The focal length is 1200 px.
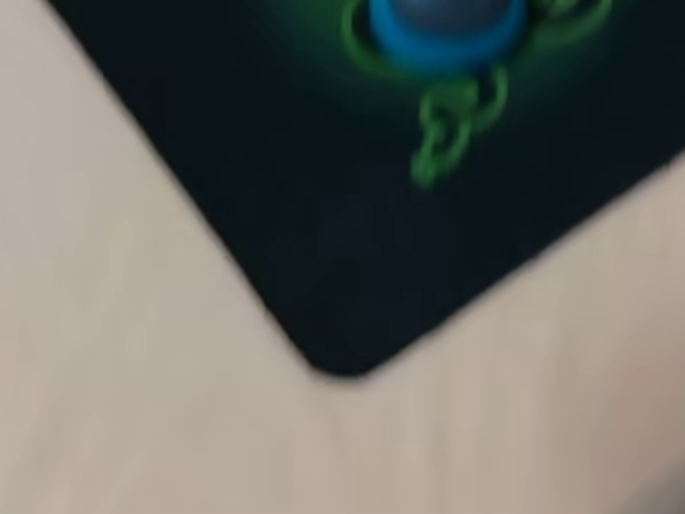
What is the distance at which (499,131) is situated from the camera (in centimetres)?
43.8

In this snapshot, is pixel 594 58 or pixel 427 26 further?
pixel 594 58

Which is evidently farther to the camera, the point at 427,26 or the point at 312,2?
the point at 312,2

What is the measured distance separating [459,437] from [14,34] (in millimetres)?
215

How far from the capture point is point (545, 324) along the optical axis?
17.00 inches

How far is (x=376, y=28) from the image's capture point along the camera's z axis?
424 mm

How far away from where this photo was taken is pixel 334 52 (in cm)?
44.0

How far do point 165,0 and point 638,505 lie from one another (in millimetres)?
247

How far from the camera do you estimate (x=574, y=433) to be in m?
0.428

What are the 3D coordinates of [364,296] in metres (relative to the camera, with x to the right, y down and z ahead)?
(0.008, 0.014, 0.431)

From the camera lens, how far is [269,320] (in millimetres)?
429

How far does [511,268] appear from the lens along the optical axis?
433 millimetres

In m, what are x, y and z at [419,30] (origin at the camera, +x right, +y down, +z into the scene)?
(0.027, -0.078, 0.414)

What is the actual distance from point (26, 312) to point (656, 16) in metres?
0.252

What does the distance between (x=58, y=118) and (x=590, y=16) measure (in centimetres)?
19.8

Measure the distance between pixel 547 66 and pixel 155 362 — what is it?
17.7cm

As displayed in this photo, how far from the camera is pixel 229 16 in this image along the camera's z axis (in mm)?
440

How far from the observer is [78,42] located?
1.436ft

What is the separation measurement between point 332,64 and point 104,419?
150mm

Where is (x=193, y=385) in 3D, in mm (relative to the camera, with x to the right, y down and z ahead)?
(-52, 45, 426)
